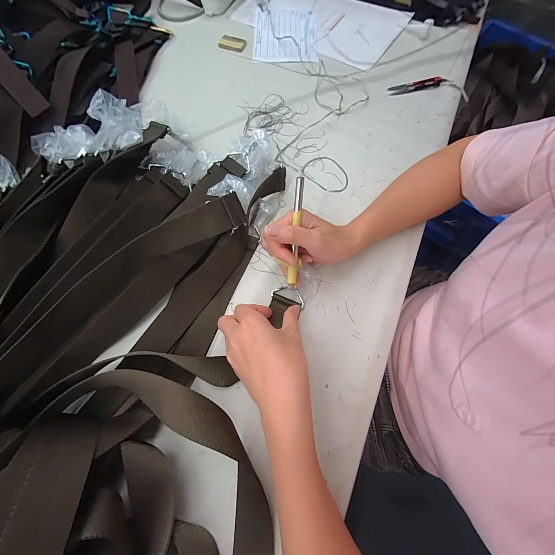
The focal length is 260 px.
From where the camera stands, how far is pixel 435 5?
62.1 centimetres

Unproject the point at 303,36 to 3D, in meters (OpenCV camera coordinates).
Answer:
(0.059, -0.558, 0.600)

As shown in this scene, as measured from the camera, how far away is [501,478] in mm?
197

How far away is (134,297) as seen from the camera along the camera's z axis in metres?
0.333

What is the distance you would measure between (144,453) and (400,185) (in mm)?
454

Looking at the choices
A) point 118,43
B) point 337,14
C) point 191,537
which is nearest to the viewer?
point 191,537

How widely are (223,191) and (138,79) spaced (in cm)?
35.4

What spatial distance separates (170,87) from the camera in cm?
49.3

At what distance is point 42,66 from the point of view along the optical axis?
1.435 ft

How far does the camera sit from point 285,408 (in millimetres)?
216

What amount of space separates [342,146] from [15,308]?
525 millimetres

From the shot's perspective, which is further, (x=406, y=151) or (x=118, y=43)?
(x=118, y=43)

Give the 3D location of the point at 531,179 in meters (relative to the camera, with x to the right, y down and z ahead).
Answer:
(0.263, -0.102, 0.269)

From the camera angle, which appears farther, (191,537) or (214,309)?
(214,309)

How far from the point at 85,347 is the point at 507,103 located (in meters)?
1.136

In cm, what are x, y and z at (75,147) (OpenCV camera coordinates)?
(-28.3, -18.2, 36.3)

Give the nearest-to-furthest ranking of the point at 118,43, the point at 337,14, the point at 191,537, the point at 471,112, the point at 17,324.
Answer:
1. the point at 191,537
2. the point at 17,324
3. the point at 118,43
4. the point at 337,14
5. the point at 471,112

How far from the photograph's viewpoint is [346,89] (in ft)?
1.708

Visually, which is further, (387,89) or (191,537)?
(387,89)

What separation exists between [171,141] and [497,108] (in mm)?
893

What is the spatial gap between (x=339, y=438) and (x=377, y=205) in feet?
0.962

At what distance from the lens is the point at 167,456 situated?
0.904 ft

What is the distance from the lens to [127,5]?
64.2 centimetres
